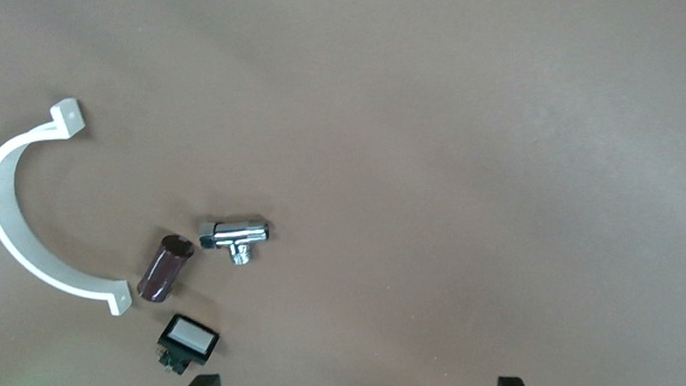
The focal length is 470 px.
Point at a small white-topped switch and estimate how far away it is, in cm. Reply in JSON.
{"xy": [189, 342], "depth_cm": 45.1}
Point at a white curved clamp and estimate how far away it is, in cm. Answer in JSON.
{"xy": [25, 233], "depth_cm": 42.2}
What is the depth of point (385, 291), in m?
0.46
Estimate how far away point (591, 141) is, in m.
0.39
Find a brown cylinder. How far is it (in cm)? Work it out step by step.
Location: (165, 267)
Opposite edges: (148, 301), (182, 237)
Span in the image = sqrt((182 - 148)^2 + (301 - 237)^2) = 72 px
Real span: about 6.7 cm
Depth = focal length * real span / span in the image = 470 * 6.7 / 72 = 43.7 cm
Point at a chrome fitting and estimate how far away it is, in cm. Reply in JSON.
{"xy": [233, 233], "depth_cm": 40.7}
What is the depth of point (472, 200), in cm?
41.4
